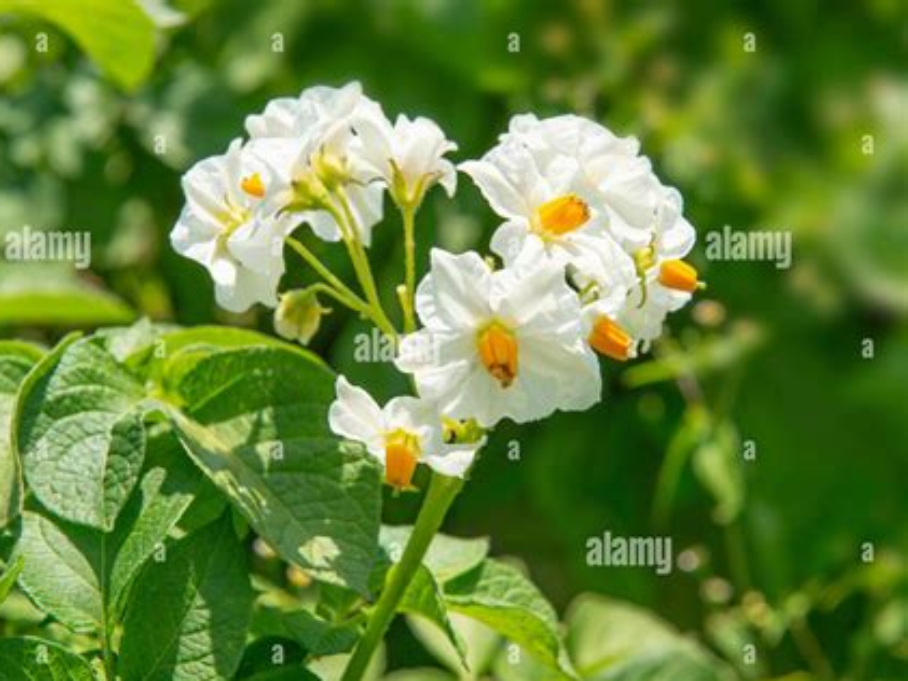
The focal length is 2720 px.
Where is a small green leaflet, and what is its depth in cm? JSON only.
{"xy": [283, 457], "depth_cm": 44.7}
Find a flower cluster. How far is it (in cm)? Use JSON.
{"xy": [469, 300], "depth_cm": 42.3}
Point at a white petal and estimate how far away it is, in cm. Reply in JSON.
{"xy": [454, 292], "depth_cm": 42.3}
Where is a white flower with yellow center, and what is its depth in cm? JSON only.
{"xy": [574, 188], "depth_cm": 43.4}
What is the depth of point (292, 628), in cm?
44.7
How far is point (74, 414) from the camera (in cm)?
44.1
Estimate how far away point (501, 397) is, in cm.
42.2
